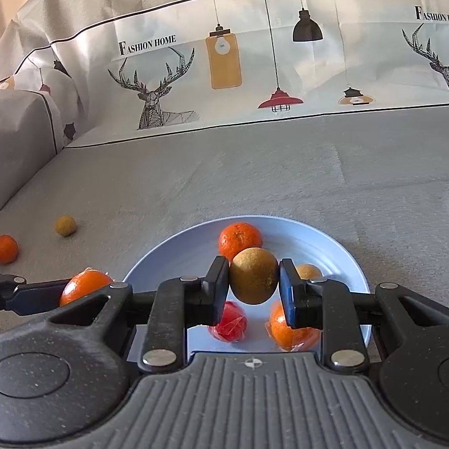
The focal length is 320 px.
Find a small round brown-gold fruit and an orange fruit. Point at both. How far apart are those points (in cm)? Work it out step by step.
Small round brown-gold fruit: at (253, 270), depth ~ 12.9 cm
Orange fruit: at (241, 236), depth ~ 27.4 cm
Difference across the image ~ 1.2 cm
Depth difference = 27.4 - 12.9 = 14.5 cm
Straight-line distance = sqrt(difference across the image**2 + depth difference**2) = sqrt(1.2**2 + 14.5**2) = 14.5 cm
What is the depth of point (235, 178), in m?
0.41
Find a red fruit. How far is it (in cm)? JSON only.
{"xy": [232, 326], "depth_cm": 20.7}
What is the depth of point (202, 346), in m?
0.22
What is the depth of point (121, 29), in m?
0.57
